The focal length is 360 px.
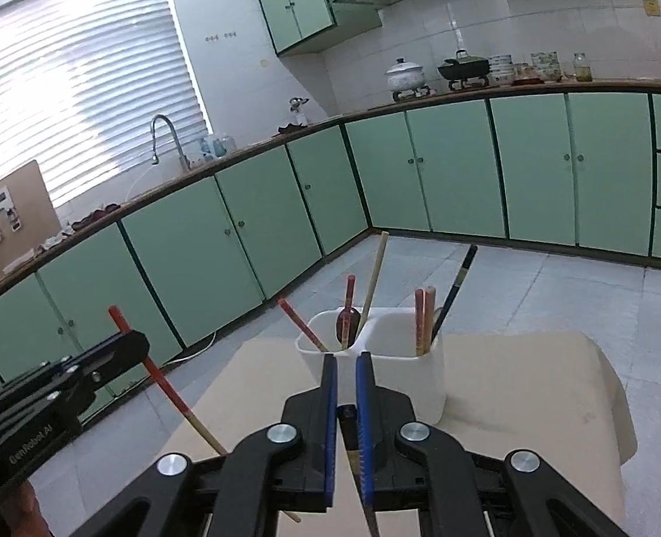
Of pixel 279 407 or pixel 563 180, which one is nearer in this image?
pixel 279 407

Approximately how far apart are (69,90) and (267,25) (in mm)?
1460

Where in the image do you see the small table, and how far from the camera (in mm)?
(549, 399), 334 mm

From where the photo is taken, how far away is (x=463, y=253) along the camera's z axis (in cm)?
175.1

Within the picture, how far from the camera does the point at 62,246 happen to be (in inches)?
45.98

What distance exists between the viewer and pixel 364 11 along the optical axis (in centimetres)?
188.5

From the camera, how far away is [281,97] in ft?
7.689

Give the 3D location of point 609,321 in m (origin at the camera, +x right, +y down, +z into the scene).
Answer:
(0.990, 0.187, 0.974)

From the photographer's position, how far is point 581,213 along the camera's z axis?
1262 millimetres

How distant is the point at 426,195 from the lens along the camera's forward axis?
6.148 ft

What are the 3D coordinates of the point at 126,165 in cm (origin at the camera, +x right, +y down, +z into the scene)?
(-117.4, -59.1, 174.9)

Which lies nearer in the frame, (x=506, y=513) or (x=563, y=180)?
(x=506, y=513)

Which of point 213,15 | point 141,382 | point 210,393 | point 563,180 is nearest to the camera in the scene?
point 210,393

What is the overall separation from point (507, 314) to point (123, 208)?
161.8 cm

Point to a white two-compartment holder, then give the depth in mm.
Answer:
[404,376], 327 mm

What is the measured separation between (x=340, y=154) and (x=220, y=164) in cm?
80.0

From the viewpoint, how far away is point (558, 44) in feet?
4.328

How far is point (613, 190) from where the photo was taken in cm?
109.1

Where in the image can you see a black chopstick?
[369,515]

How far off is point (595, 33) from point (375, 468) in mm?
2100
